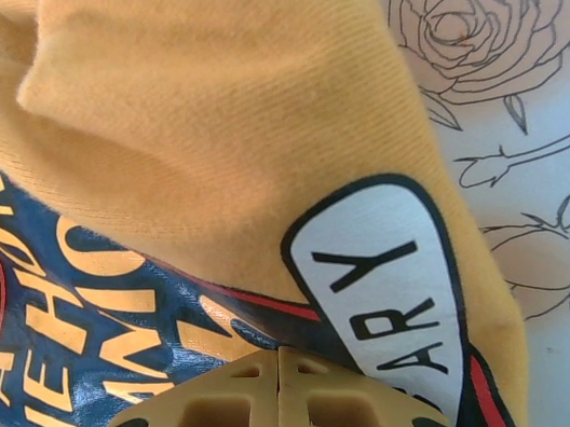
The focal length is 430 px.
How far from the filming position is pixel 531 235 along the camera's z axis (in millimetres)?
65

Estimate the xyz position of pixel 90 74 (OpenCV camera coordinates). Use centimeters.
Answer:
(-2.8, -2.0, 6.1)

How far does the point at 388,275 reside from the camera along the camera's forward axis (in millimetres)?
62

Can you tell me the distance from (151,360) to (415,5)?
9.3 centimetres

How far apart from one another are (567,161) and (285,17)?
45 millimetres

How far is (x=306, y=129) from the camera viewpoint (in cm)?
5.6

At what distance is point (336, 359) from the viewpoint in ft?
0.26

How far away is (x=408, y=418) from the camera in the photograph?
6.4 centimetres

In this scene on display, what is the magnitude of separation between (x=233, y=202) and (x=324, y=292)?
20 mm

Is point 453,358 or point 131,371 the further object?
point 131,371

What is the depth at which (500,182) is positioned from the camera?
0.216 feet

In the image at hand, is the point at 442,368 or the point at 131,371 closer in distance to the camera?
the point at 442,368

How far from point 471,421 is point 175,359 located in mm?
63

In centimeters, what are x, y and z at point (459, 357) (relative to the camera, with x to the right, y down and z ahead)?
(2.8, 2.3, 6.9)

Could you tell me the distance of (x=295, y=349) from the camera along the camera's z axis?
8.9 centimetres

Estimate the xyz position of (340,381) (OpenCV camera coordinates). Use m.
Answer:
(0.010, 0.030, 0.075)

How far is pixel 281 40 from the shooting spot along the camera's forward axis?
2.14 inches

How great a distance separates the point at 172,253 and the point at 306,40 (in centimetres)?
3.9

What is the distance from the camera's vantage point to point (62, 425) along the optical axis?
12.4 centimetres

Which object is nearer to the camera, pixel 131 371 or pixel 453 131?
pixel 453 131
